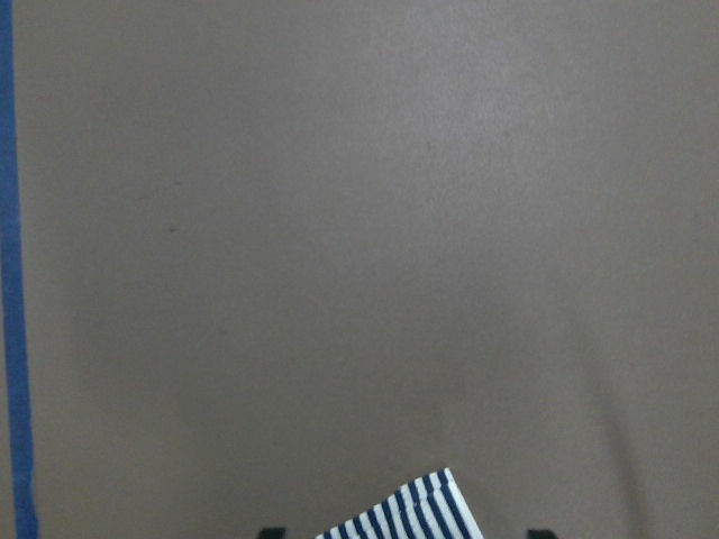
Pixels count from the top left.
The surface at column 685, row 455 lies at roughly 198mm from the camera.
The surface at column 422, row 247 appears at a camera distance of 219mm.
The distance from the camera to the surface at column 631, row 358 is 206mm.
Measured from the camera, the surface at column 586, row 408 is 204mm away.
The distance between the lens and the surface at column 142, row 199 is 230mm.
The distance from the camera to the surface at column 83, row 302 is 223mm.
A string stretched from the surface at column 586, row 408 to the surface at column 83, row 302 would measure 213mm.
